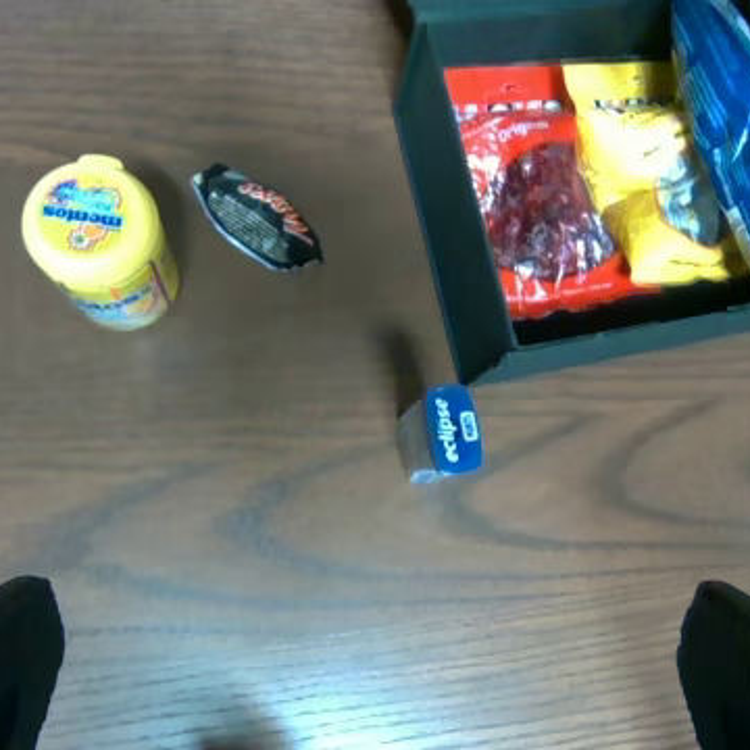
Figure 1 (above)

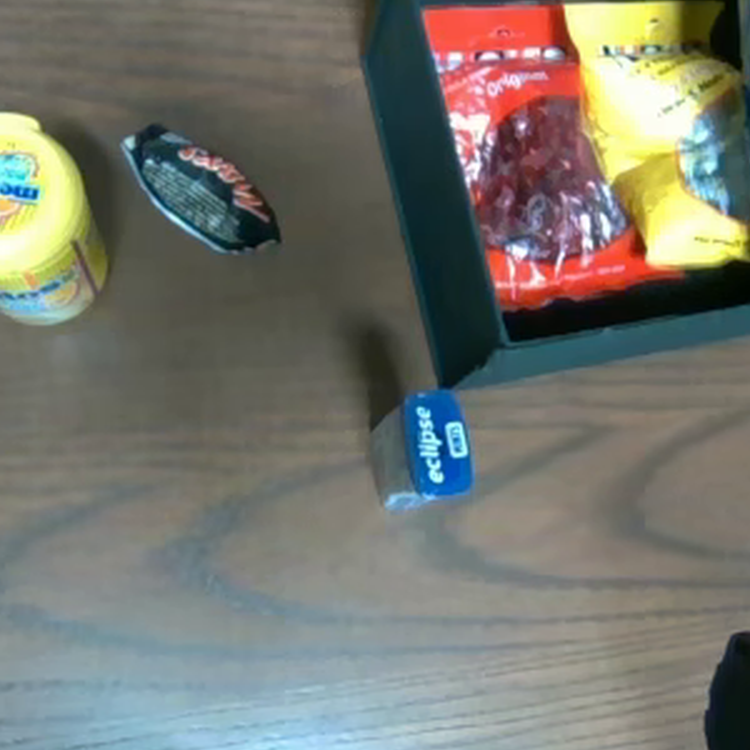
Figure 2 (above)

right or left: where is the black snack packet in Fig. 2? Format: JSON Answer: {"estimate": "left"}
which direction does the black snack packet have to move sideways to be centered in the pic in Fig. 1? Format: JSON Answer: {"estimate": "right"}
